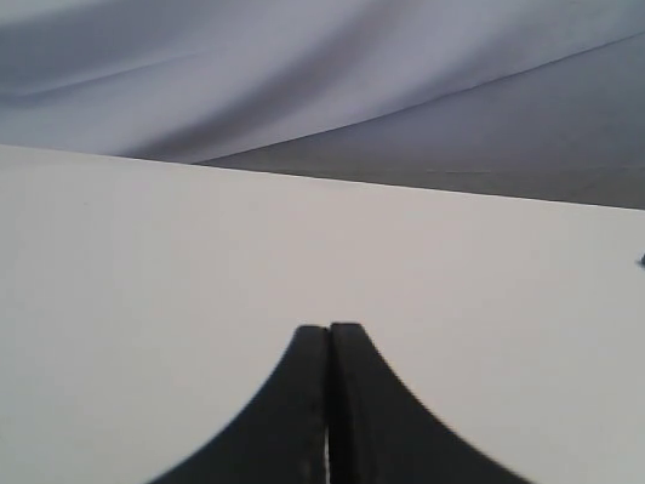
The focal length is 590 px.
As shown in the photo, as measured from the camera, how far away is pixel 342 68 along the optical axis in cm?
88.5

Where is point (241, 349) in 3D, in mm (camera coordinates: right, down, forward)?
(-57, 76, 420)

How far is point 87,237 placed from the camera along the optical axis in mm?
542

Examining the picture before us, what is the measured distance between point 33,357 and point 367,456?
39.1 centimetres

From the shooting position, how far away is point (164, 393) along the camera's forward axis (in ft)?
1.246

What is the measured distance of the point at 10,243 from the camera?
526 mm

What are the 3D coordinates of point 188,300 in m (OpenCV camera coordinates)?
(-0.105, 0.046, 0.469)

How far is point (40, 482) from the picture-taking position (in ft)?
1.048

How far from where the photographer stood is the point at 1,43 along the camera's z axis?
873mm

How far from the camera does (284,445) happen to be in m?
0.072

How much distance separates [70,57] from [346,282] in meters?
0.622

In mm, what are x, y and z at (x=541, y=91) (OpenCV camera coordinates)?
(340, -233, 927)

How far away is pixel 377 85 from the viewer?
90.8 cm

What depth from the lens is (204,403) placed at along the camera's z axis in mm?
375

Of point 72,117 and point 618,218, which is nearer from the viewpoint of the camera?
point 618,218

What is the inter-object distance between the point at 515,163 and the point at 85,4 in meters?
0.700

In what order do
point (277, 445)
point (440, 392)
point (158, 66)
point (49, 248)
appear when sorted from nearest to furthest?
point (277, 445) → point (440, 392) → point (49, 248) → point (158, 66)

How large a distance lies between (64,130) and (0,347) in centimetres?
63.5

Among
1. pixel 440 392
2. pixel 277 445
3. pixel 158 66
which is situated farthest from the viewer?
pixel 158 66

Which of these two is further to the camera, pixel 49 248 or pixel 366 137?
pixel 366 137

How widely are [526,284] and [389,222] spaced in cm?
14.9

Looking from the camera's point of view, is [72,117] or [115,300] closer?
[115,300]

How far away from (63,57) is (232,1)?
0.896 ft
